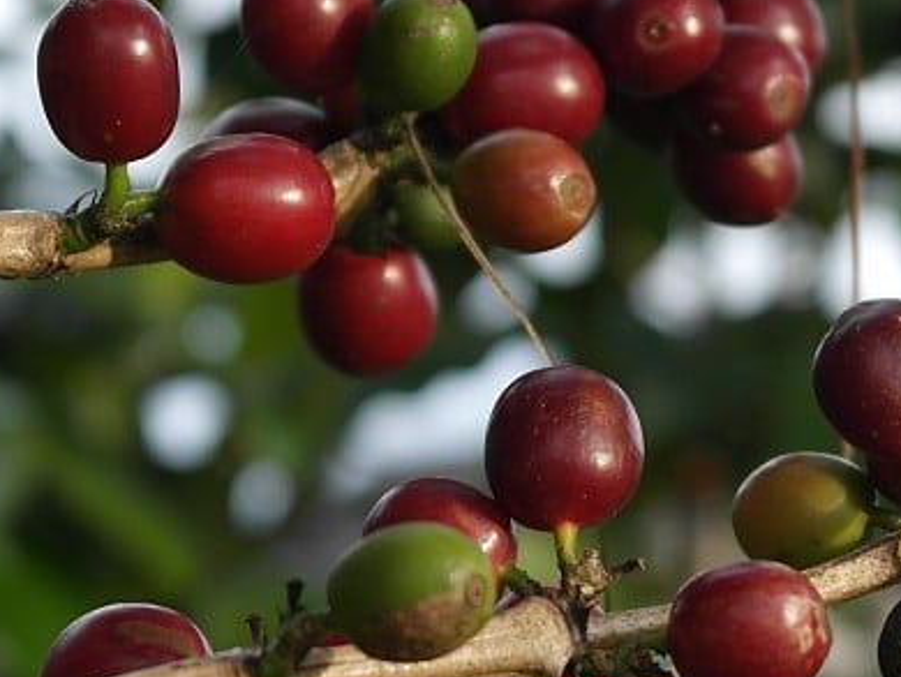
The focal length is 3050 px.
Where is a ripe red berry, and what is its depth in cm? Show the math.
Pixel: (246, 209)
Edge pixels: (158, 213), (333, 204)
Apparent size = √((333 − 158)² + (213 − 204)²) = 175 px
Real size ≈ 1.6 cm
Depth = focal length × real size ÷ apparent size = 3050 × 1.6 ÷ 175 = 27.9 cm
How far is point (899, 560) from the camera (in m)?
0.277
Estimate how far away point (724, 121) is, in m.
0.327
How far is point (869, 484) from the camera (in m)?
0.285
